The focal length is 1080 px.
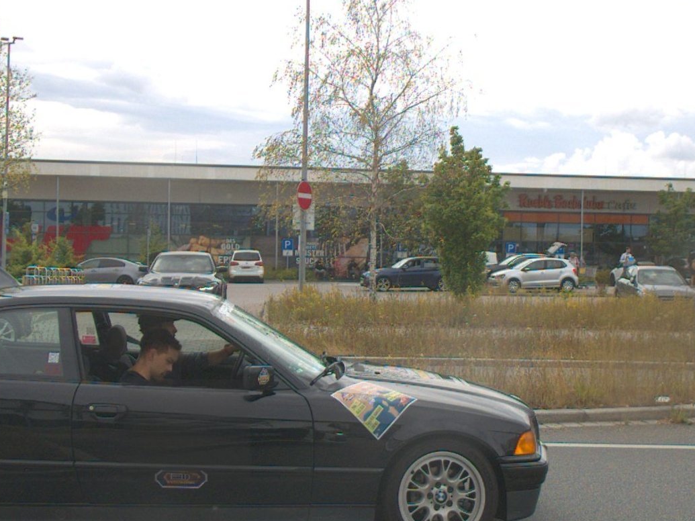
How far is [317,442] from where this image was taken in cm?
571

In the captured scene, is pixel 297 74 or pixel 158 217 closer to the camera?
pixel 297 74

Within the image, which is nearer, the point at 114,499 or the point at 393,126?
the point at 114,499

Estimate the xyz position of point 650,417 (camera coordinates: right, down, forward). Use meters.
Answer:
(2.85, 1.41, 10.16)

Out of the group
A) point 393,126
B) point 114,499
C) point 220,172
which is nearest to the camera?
point 114,499

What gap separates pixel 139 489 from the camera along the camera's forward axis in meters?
5.45

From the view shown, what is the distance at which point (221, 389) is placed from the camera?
568cm

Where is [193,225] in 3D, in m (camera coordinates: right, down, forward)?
(-9.78, -2.10, 68.70)

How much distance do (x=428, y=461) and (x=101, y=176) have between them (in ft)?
196

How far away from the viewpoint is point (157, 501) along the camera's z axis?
5517mm

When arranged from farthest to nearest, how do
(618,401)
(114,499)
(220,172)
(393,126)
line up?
(220,172)
(393,126)
(618,401)
(114,499)

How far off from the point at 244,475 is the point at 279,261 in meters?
64.1

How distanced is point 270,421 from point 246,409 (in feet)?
0.51

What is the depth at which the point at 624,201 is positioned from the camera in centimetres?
7299

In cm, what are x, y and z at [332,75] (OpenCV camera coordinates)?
(-35, -398, 2455)

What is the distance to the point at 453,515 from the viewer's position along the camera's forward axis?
5.88 metres

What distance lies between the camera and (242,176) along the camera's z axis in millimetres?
64586

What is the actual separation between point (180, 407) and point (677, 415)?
20.0 feet

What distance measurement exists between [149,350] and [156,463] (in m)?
1.67

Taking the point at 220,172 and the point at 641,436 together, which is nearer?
the point at 641,436

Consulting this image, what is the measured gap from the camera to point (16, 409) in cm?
553

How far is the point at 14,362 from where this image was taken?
5873mm

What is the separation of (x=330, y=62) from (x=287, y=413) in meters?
20.3
